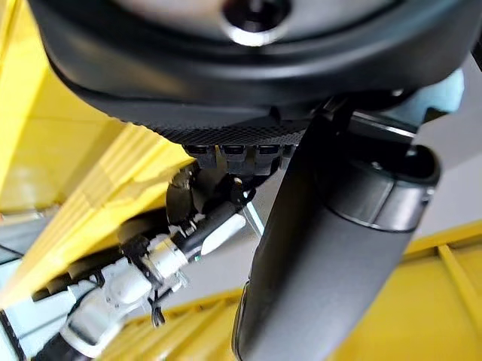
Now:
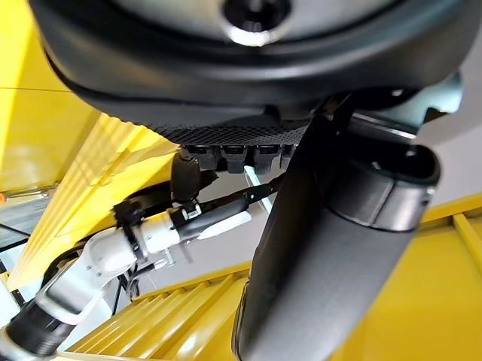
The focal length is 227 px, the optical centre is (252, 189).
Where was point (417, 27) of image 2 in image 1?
on the gripper
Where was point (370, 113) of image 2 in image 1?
on the gripper
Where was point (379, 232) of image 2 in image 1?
on the gripper
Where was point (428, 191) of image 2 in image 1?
on the gripper
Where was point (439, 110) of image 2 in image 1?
on the gripper
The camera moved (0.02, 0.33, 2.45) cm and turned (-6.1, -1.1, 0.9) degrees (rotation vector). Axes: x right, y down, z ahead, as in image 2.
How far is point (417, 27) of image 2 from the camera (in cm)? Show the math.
Match in image 1: it moves with the camera, so can't triangulate
Depth ≈ 3.6 cm
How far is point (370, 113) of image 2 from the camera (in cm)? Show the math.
Match in image 1: it moves with the camera, so can't triangulate
Depth ≈ 5.1 cm
